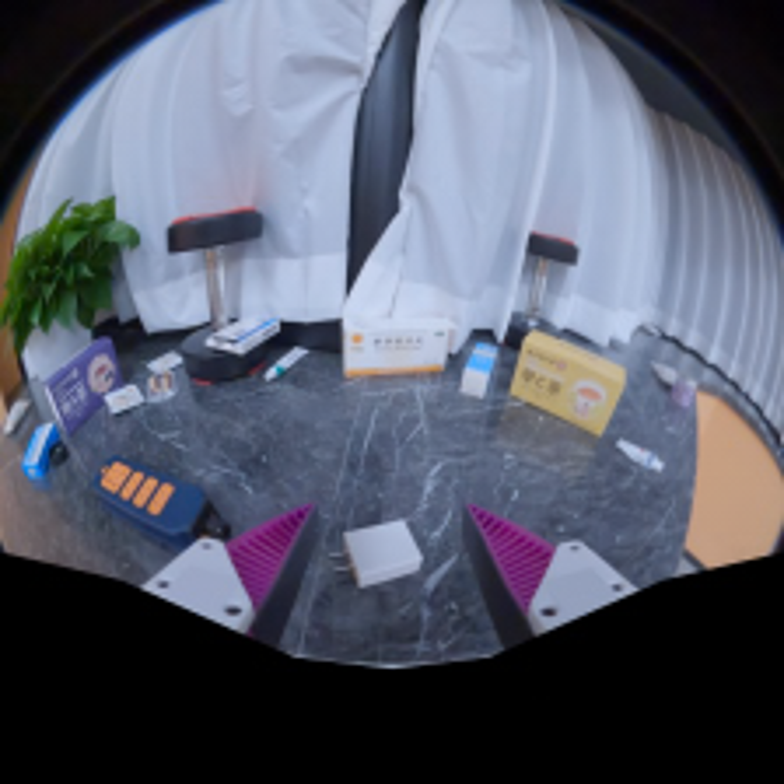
Prompt: What's the physical length of the white box at x=386, y=348? A rough figure will do. Say it as you would aloud.
Response: seventeen centimetres

Prompt: Which is at less depth: the tan box at x=575, y=386 or the white box at x=386, y=348?
Response: the tan box

Prompt: Planning a pinch grasp on the white box at x=386, y=348: how wide is it? A rough figure will do. Say it as you would aloud.
Response: nine centimetres

